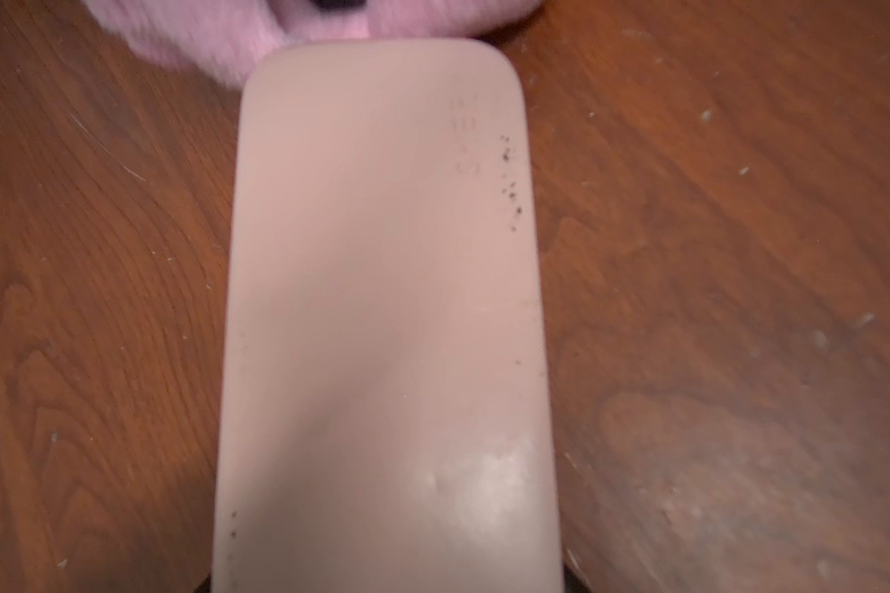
Does the extended centerline of the gripper come within 20 mm of the beige-pink eyeglass case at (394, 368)? Write 1 for yes and 0 for no.
0

from the fingertips, is the pink cloth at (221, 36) under 200 mm away
Write 1 for yes and 0 for no.
1

What's the approach distance from the fingertips to the beige-pink eyeglass case?
15 mm

